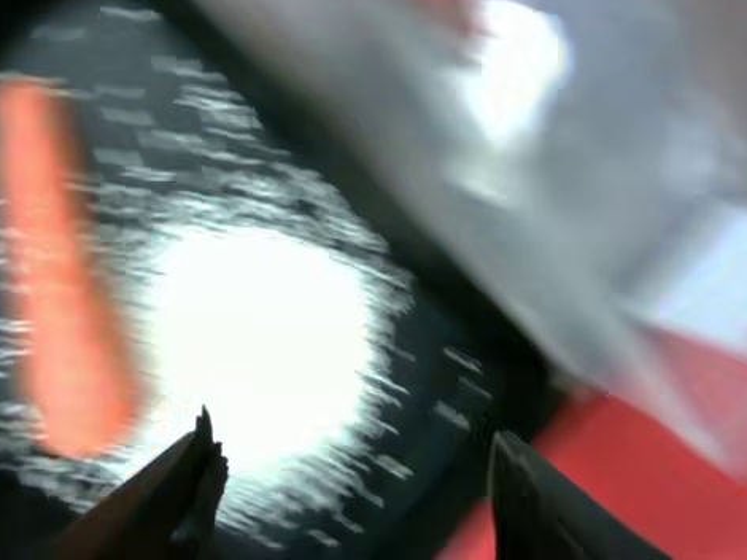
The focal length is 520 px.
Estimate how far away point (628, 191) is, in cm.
26.7
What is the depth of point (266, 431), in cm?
22.0
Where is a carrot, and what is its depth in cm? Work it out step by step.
Location: (77, 377)
Edge pixels: (0, 83), (97, 452)
Size in the image = sqrt((97 - 0)**2 + (452 - 83)**2) = 382 px
Actual size ~ 13.1 cm
Distance = focal length * actual size / size in the image = 520 * 13.1 / 382 = 17.8 cm
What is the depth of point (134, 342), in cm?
19.9
